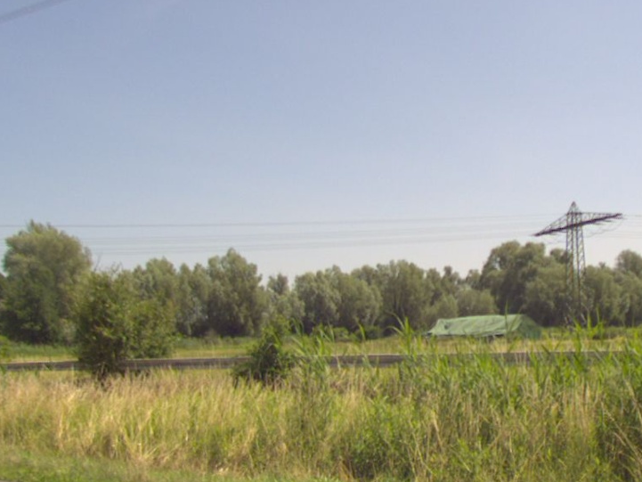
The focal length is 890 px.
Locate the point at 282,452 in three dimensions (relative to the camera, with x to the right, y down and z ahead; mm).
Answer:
(-485, 2617, 11141)

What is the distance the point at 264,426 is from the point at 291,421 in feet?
1.37

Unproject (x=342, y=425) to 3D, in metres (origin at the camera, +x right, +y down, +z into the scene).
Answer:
(0.28, 2.31, 11.29)

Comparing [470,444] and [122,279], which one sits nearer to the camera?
[470,444]

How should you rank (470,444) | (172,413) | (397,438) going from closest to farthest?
(470,444)
(397,438)
(172,413)

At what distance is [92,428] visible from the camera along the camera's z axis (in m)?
13.8

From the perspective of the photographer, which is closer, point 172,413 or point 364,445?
point 364,445

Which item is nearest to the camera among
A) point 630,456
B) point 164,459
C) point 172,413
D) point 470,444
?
point 630,456

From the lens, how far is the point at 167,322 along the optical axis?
2784cm

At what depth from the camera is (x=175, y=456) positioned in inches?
483

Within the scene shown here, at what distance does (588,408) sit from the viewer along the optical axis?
27.8ft

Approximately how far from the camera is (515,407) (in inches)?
372

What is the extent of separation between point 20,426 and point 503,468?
9.31m

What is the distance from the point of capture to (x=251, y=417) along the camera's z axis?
12.3 m

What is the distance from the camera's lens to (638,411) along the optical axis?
876cm

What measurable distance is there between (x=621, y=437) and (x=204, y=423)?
6245 millimetres

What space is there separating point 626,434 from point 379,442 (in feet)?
9.52

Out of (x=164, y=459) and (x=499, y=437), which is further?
(x=164, y=459)

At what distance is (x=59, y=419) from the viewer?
14508 millimetres

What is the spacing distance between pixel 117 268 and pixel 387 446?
2048 centimetres

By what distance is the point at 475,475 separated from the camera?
8.60m

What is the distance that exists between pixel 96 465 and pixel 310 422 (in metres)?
2.69

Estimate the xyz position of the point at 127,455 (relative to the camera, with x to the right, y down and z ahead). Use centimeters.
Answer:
(-278, 299, 1263)
